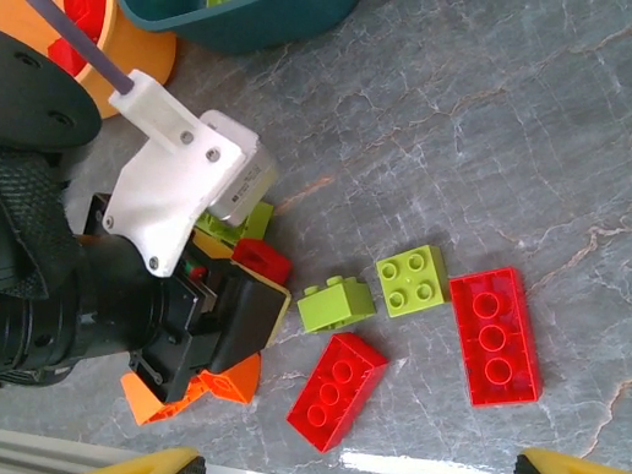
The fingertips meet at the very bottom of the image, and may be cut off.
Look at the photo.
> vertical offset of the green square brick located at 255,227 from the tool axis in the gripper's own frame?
Down: 2.6 cm
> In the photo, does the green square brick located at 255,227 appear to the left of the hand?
Yes
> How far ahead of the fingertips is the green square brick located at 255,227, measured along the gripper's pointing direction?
22.6 cm
